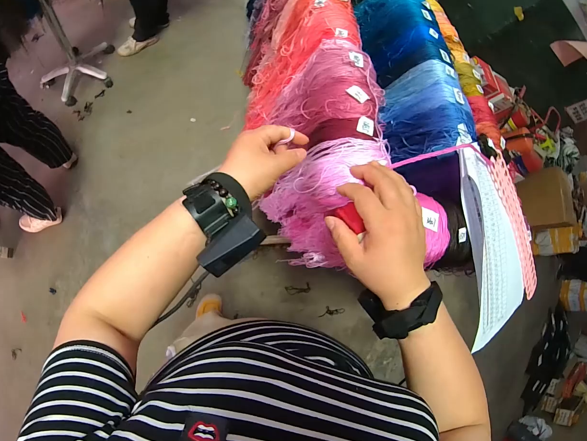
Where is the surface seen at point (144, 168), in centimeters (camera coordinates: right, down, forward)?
(-68.0, -25.3, 123.5)

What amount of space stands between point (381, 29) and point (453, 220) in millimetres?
474

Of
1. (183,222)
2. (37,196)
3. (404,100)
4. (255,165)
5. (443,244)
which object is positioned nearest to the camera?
(183,222)

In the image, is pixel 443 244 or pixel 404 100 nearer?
pixel 443 244

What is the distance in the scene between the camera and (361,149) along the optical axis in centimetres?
34.6

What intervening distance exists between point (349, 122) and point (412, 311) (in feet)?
0.766

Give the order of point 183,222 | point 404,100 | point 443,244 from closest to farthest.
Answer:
point 183,222, point 443,244, point 404,100

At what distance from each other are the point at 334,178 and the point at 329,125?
84 mm

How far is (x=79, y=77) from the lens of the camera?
1.197 metres

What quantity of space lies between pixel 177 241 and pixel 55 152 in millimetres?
1047

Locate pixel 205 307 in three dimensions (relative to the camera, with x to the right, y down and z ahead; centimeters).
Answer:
(-37.9, 38.2, 121.0)

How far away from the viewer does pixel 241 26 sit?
6.142 feet

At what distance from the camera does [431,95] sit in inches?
17.67

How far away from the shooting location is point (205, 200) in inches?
11.61

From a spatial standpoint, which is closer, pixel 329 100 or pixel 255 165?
pixel 255 165

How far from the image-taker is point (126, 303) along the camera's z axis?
0.819ft

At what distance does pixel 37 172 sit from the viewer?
1.043 meters

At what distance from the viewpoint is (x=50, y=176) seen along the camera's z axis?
1071 mm

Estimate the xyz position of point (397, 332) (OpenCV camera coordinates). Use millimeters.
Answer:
(114, 114, 284)

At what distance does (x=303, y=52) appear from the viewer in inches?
19.23

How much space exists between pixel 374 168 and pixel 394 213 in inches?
2.21

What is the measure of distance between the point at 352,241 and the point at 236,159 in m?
0.154
